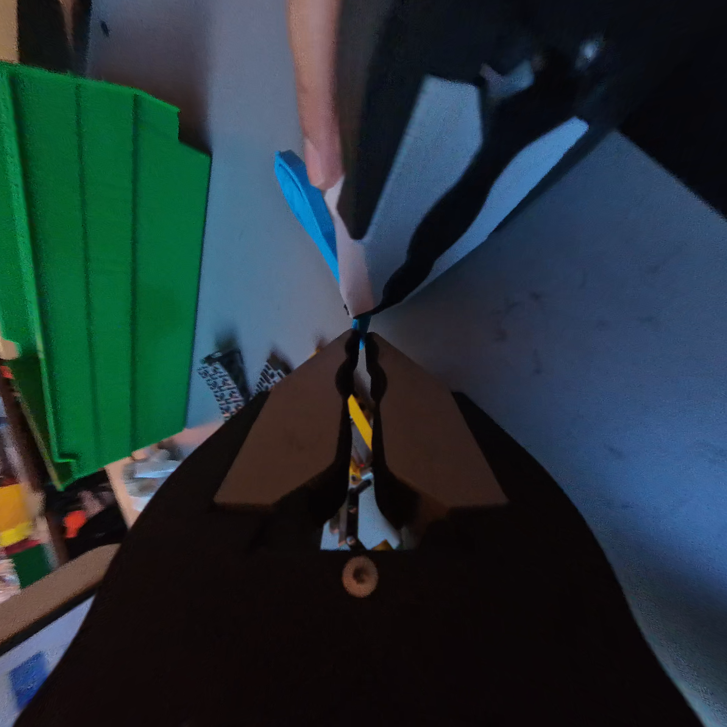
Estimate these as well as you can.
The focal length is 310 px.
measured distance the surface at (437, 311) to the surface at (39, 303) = 9 inches.
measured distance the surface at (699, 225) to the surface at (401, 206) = 4 inches.
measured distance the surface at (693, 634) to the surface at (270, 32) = 13 inches.
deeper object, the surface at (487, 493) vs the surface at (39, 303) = The surface at (39, 303).
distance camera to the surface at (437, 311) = 6 inches.
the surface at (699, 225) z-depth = 4 inches.
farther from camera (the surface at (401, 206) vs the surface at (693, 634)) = The surface at (693, 634).
